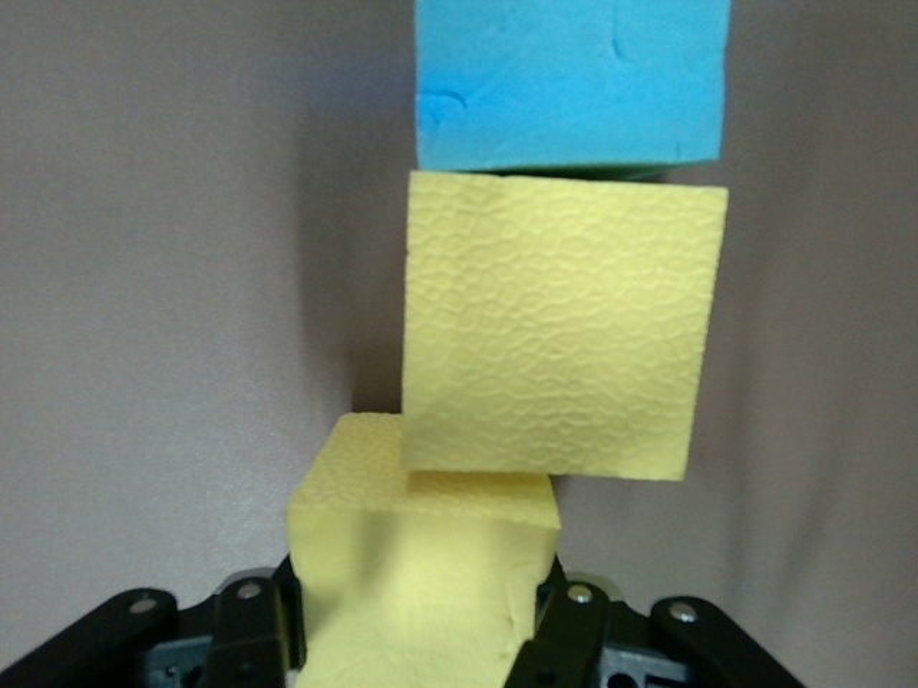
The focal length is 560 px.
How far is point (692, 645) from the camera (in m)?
0.098
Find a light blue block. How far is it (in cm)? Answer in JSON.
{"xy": [567, 79], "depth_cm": 10.2}
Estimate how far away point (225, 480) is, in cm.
17.8
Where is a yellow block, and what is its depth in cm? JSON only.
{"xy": [422, 572], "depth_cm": 12.3}
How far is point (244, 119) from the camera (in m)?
0.152
